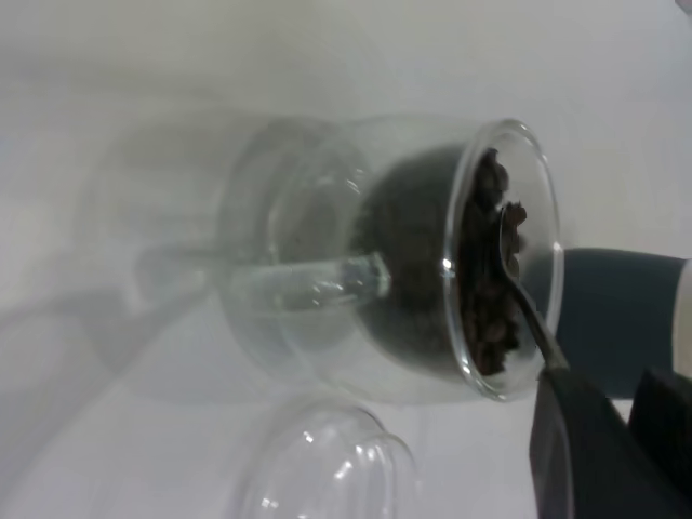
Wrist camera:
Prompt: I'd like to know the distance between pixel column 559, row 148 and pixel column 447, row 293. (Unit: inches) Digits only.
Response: 12.4

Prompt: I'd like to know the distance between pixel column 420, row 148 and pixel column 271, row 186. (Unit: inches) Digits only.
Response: 4.1

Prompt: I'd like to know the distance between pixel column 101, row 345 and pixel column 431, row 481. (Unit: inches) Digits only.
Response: 8.0

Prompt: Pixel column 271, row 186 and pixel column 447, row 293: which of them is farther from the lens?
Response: pixel column 271, row 186

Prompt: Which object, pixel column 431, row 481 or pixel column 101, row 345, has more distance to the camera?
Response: pixel column 431, row 481

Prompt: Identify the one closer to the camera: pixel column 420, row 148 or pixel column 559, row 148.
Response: pixel column 420, row 148

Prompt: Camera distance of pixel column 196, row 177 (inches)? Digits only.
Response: 8.1

